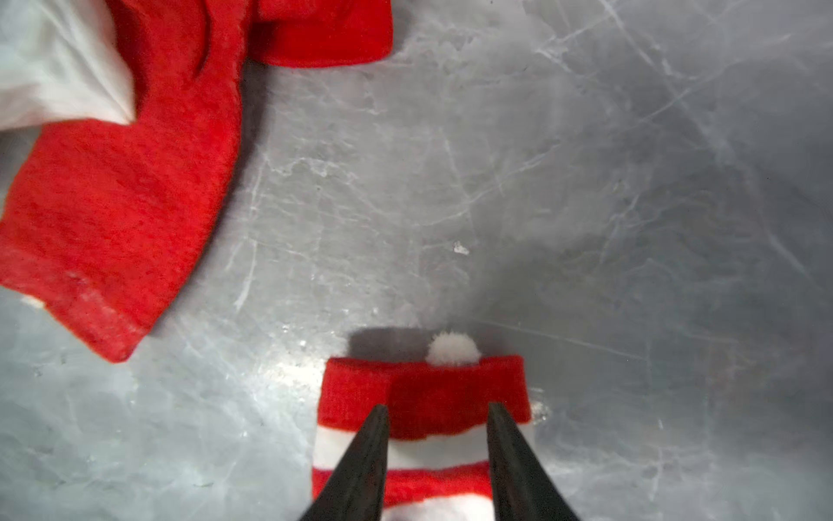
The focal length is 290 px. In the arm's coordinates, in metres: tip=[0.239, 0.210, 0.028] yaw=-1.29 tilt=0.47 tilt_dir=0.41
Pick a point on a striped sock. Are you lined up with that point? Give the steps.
Striped sock: at (424, 383)
Spot straight below the gripper: (432, 410)
Offset right in the picture ≈ -0.004 m
Offset up in the picture ≈ 0.009 m
Picture right, in the arm's axes = (cos(yaw), sin(yaw)) = (cos(-1.29), sin(-1.29)) = (0.277, -0.961)
Picture up, in the arm's axes = (-sin(yaw), cos(yaw)) = (0.961, 0.277)
Move = offset right × picture right + offset up × picture up = -0.004 × (0.277, -0.961) + 0.009 × (0.961, 0.277) = (0.008, 0.006) m
Target = tip + move = (0.239, 0.210) + (0.008, 0.006) = (0.247, 0.216) m
Length of the move = √(0.008² + 0.006²) = 0.010 m
Lined up (within 0.02 m)? 0.010 < 0.02, so yes
